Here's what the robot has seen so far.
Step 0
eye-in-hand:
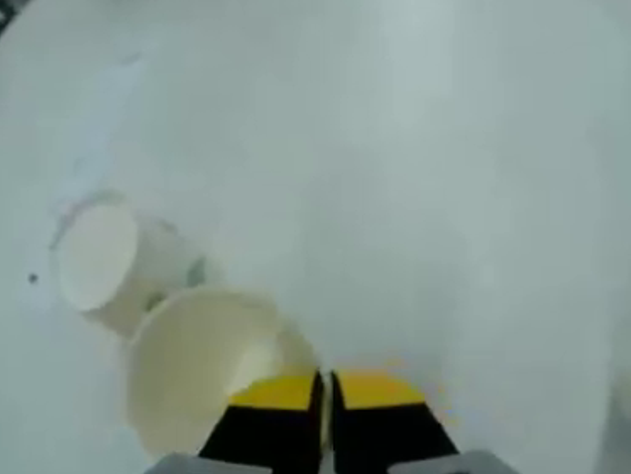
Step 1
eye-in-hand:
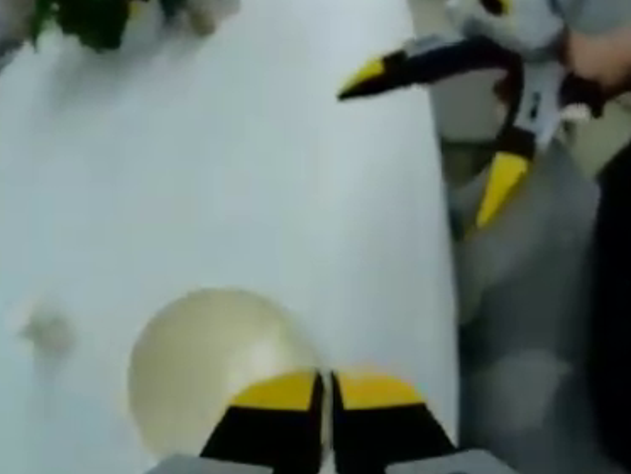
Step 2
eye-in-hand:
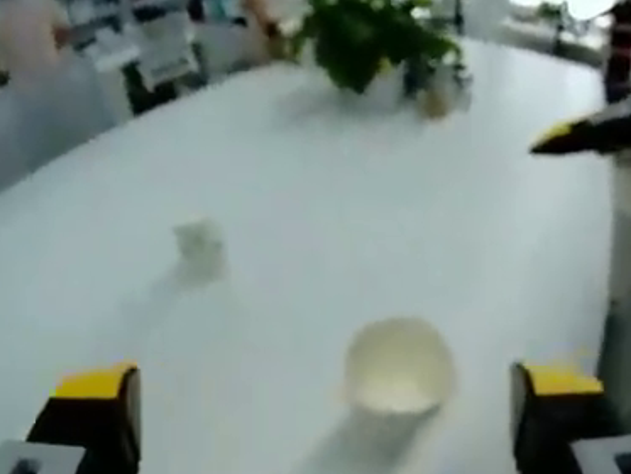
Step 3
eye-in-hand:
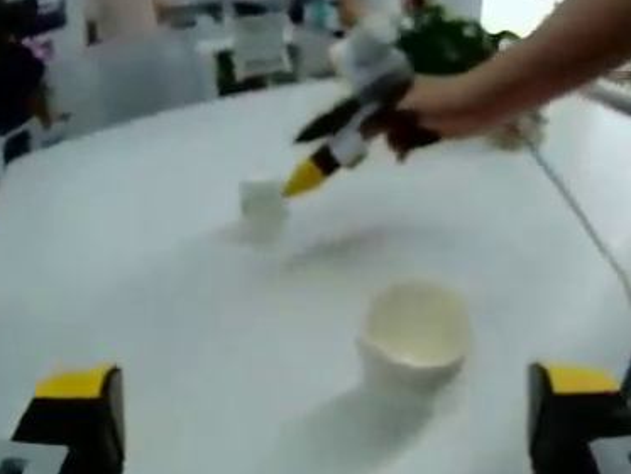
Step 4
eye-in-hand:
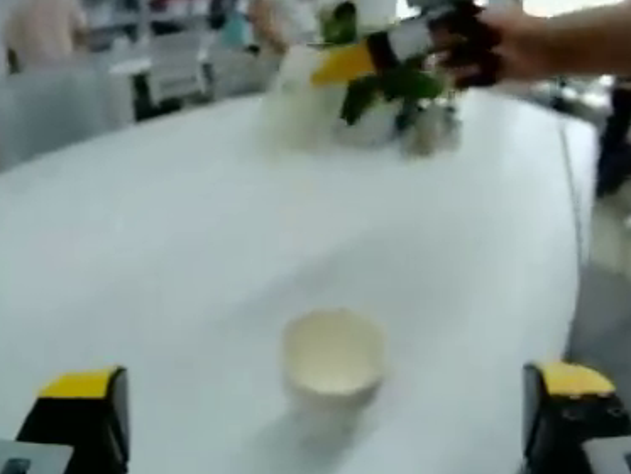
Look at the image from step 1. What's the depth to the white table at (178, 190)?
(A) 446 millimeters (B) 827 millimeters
(A)
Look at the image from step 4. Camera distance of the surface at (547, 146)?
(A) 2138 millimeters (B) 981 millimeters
(B)
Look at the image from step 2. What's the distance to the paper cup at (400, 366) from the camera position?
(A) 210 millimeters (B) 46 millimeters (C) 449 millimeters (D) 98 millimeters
(A)
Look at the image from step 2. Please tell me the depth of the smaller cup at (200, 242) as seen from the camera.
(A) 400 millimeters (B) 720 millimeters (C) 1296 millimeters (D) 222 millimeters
(A)
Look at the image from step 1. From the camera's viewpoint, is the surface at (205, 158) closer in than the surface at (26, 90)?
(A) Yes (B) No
(A)
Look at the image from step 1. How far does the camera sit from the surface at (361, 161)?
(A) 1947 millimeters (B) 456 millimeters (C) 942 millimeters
(B)
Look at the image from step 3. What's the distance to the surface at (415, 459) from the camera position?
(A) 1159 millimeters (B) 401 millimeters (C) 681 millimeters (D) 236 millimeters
(D)
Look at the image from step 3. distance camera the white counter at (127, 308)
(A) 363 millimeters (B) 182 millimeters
(A)
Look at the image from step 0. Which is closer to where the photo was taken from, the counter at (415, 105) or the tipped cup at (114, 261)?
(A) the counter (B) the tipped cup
(B)
